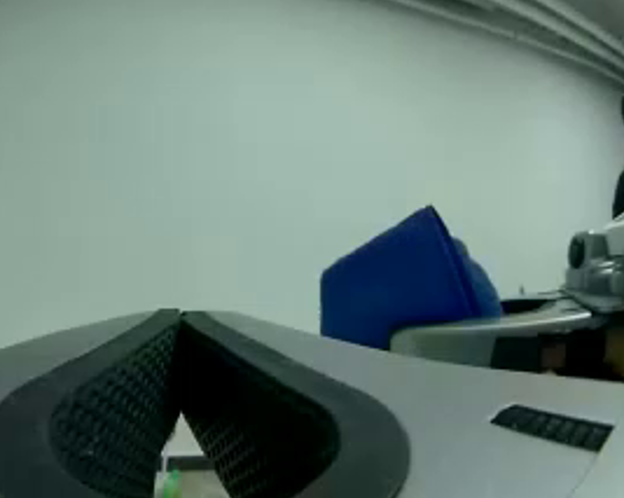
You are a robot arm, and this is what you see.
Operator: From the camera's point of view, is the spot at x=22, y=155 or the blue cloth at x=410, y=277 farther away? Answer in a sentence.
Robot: Seen from the camera, of the blue cloth at x=410, y=277 and the spot at x=22, y=155 the further one is the spot at x=22, y=155.
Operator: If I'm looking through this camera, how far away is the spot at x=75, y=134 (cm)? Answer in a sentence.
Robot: From the look of it, the spot at x=75, y=134 is 122.7 cm from the camera.
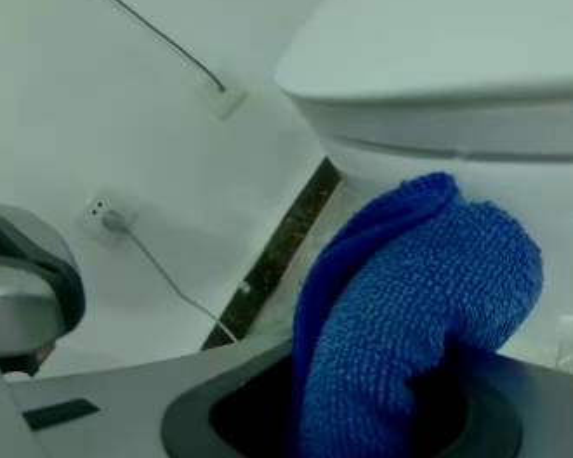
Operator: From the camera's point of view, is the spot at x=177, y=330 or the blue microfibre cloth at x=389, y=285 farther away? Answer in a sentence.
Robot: Seen from the camera, of the blue microfibre cloth at x=389, y=285 and the spot at x=177, y=330 the further one is the spot at x=177, y=330.
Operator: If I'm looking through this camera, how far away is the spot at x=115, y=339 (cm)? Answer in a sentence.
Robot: From the look of it, the spot at x=115, y=339 is 51.5 cm from the camera.
